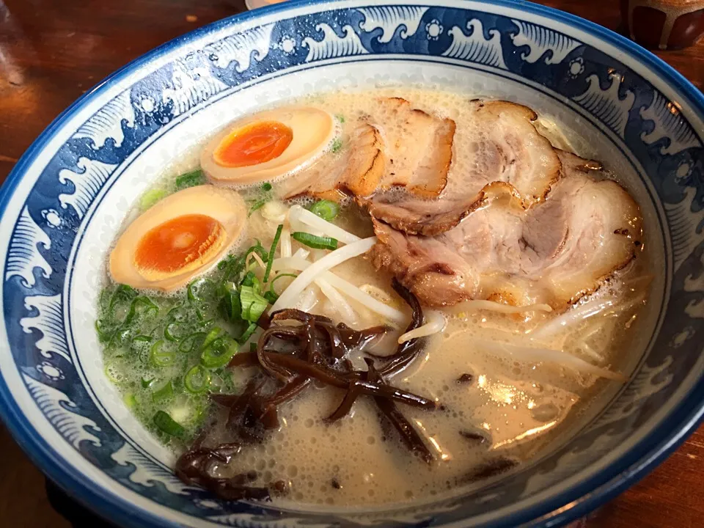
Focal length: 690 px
| distance camera to the soft-boiled egg half seen at <179, 238> | 23.5 cm |
| the chashu pork slice seen at <522, 247> depth from viewpoint | 22.2 cm |
| lens-to-orange egg yolk seen at <179, 244> distance | 23.3 cm |
| d(the chashu pork slice seen at <522, 247>, the soft-boiled egg half seen at <179, 238>) | 11.4 cm |
